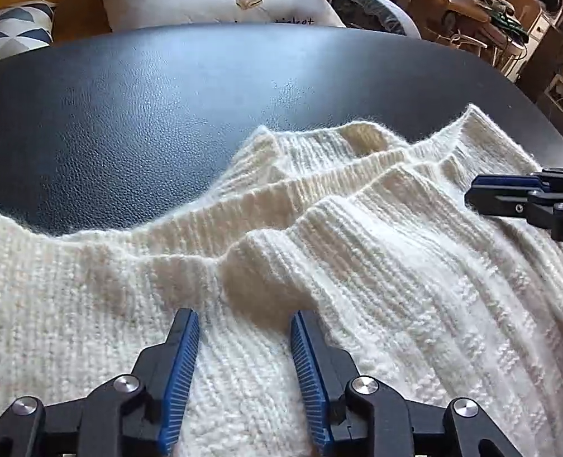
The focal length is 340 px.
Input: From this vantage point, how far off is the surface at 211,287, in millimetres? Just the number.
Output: 121
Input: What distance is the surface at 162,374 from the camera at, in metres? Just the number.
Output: 0.077
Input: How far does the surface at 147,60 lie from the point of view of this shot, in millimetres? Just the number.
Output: 244
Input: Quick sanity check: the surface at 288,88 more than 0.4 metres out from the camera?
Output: No
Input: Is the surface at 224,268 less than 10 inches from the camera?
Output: Yes
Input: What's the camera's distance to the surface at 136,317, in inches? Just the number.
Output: 4.3
